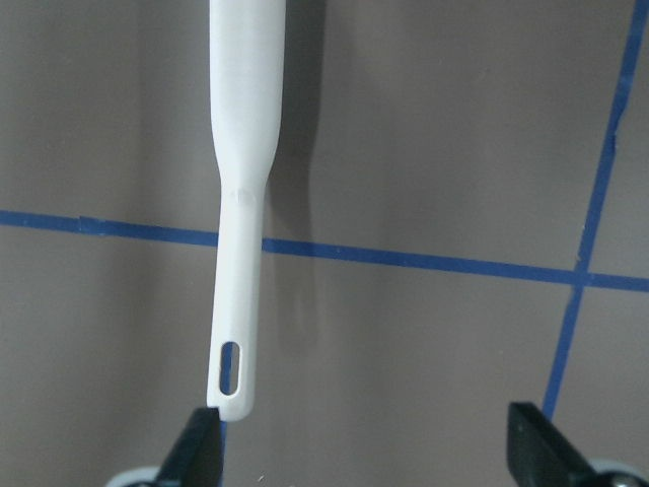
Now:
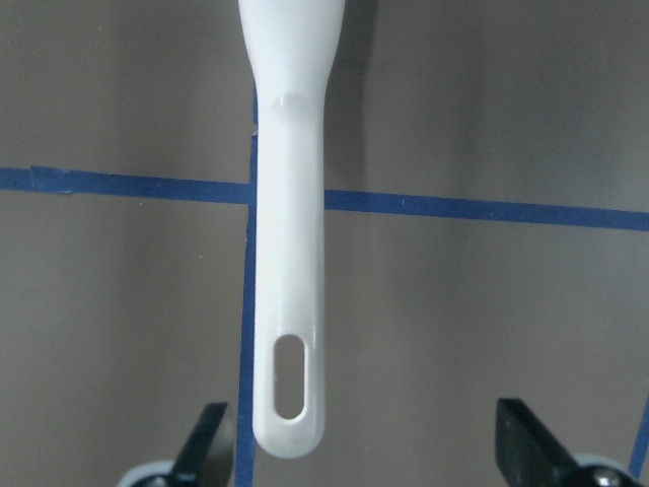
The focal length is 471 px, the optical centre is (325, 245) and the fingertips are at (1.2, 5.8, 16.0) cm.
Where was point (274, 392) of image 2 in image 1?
[219, 377]
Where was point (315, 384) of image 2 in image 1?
[247, 374]
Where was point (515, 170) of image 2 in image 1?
[423, 232]
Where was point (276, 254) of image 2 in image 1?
[225, 290]
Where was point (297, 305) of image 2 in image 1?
[237, 323]
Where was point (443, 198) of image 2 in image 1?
[369, 249]
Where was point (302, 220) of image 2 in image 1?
[243, 269]
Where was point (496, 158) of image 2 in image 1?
[408, 223]
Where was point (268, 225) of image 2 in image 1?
[222, 271]
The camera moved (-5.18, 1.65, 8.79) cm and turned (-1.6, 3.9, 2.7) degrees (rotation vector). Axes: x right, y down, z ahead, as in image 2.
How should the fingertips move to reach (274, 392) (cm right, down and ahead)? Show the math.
Match in image 1: (219, 377)
Lens distortion: small
With the camera's turn undone = (219, 377) rotated by (1.6, -3.9, -2.7) degrees = (192, 371)
Disparity in x = 192 - 274 = -82 px
Pixels from centre = 192 - 325 = -133 px
Depth = (focal length * move right - pixels from centre * move ahead) / disparity = (471 * (-5.18) - (-133) * 8.79) / (-82) = (-2439.78 - (-1169.07)) / (-82) = -1270.71 / (-82) = 15.5 cm
Right of the camera = (x - centre x) * depth / focal length = (274 - 325) * 15.5 / 471 = -1.7 cm
Down from the camera = (y - centre y) * depth / focal length = (392 - 245) * 15.5 / 471 = 4.8 cm
Offset = (right, down, depth) - fingertips = (-1.7, 4.8, 15.5) - (1.2, 5.8, 16.0) = (-2.9, -1.0, -0.5) cm
Between the fingers? maybe
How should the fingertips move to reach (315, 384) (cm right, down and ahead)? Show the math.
Match in image 1: (247, 374)
Lens distortion: small
With the camera's turn undone = (247, 374) rotated by (1.6, -3.9, -2.7) degrees = (220, 366)
Disparity in x = 220 - 315 = -95 px
Pixels from centre = 220 - 325 = -105 px
Depth = (focal length * move right - pixels from centre * move ahead) / disparity = (471 * (-5.18) - (-105) * 8.79) / (-95) = (-2439.78 - (-922.95)) / (-95) = -1516.83 / (-95) = 16.0 cm
Right of the camera = (x - centre x) * depth / focal length = (315 - 325) * 16.0 / 471 = -0.3 cm
Down from the camera = (y - centre y) * depth / focal length = (384 - 245) * 16.0 / 471 = 4.7 cm
Offset = (right, down, depth) - fingertips = (-0.3, 4.7, 16.0) - (1.2, 5.8, 16.0) = (-1.5, -1.1, 0.0) cm
Between the fingers? maybe
